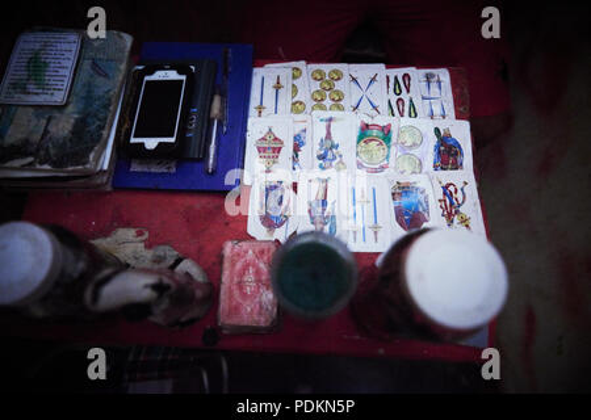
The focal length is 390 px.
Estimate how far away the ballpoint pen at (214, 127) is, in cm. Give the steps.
Opposite edges: (219, 90), (211, 174)
Real size across the line of sight ≈ 10.9 cm
Size in pixels = √((219 − 211)² + (174 − 90)²) = 84 px
Depth = focal length × real size ÷ size in pixels = 390 × 10.9 ÷ 84 = 50.6 cm
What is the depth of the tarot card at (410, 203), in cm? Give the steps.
Opposite edges: (397, 175), (397, 238)
Real size across the line of sight ≈ 7.9 cm
Size in pixels = 238 − 175 = 63 px
Depth = focal length × real size ÷ size in pixels = 390 × 7.9 ÷ 63 = 48.9 cm
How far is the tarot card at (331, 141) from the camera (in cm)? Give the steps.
Opposite edges: (332, 111), (332, 170)
Real size across the line of sight ≈ 7.8 cm
Size in pixels = 170 − 111 = 59 px
Depth = focal length × real size ÷ size in pixels = 390 × 7.8 ÷ 59 = 51.6 cm
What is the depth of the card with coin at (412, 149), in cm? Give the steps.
Opposite edges: (416, 118), (413, 174)
Real size across the line of sight ≈ 7.4 cm
Size in pixels = √((416 − 413)² + (174 − 118)²) = 56 px
Depth = focal length × real size ÷ size in pixels = 390 × 7.4 ÷ 56 = 51.5 cm
